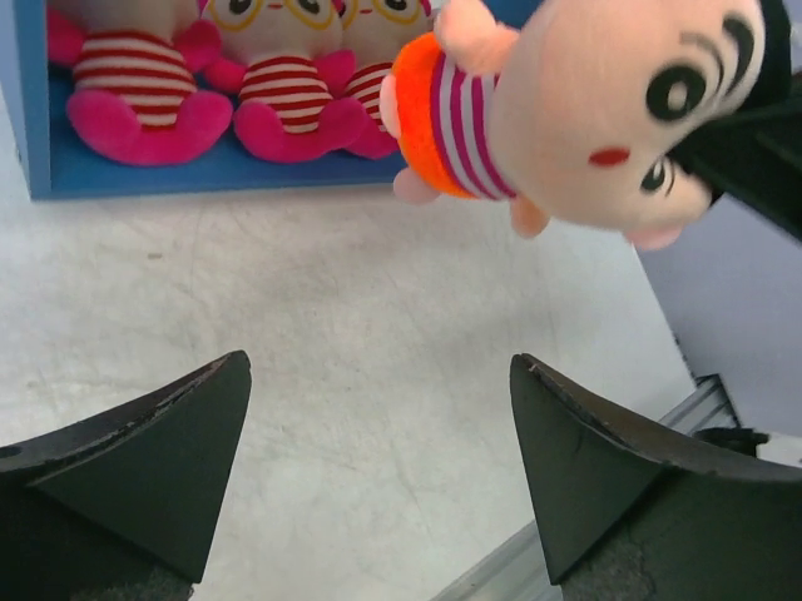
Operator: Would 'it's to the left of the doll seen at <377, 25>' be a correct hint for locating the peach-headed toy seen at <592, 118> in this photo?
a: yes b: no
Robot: b: no
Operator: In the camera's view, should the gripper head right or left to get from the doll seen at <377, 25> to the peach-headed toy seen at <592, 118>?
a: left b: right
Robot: b: right
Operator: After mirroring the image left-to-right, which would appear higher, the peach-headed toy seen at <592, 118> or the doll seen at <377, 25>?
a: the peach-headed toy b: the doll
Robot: b: the doll
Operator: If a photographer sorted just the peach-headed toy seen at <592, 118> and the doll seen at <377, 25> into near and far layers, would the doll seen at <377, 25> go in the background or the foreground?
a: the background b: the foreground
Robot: a: the background
